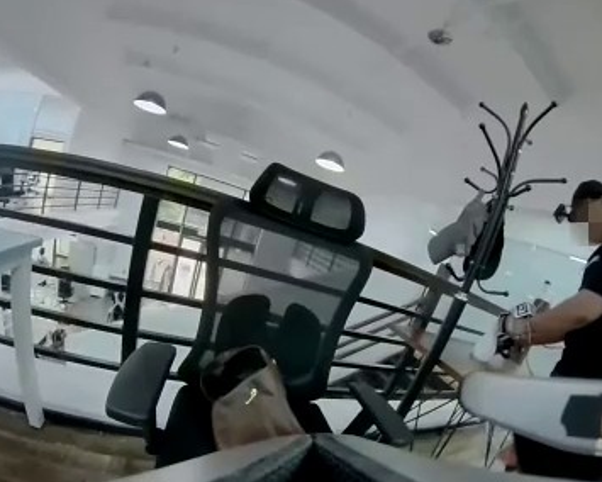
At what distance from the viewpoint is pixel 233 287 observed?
2.283 ft

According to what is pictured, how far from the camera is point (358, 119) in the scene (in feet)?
14.08

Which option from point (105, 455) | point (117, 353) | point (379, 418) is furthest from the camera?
point (117, 353)

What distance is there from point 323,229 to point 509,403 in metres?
0.72

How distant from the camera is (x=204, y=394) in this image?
61.9 centimetres

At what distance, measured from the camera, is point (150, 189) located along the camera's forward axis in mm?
789

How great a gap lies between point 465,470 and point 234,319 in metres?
0.69

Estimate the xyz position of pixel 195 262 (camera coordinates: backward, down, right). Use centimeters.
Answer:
(-90.8, 6.7, -38.6)

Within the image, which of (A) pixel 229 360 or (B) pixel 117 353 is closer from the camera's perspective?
(A) pixel 229 360

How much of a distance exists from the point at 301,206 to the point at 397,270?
1.947 ft

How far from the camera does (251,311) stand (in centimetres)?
69.9

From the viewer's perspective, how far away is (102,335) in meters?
0.86

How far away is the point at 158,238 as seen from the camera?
0.85 m

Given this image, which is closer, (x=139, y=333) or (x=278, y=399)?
(x=278, y=399)

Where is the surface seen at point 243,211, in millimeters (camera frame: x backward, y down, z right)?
(-731, -86, -162)

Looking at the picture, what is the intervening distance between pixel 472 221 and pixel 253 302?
0.73m

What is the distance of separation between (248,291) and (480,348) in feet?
3.58

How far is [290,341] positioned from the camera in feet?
2.37

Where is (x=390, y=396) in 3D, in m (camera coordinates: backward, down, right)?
(-1.272, 0.899, 0.543)

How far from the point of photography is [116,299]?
869mm

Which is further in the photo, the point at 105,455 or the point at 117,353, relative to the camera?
the point at 117,353

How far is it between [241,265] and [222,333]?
19.9cm

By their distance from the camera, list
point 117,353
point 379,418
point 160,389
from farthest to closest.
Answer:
point 117,353 → point 379,418 → point 160,389
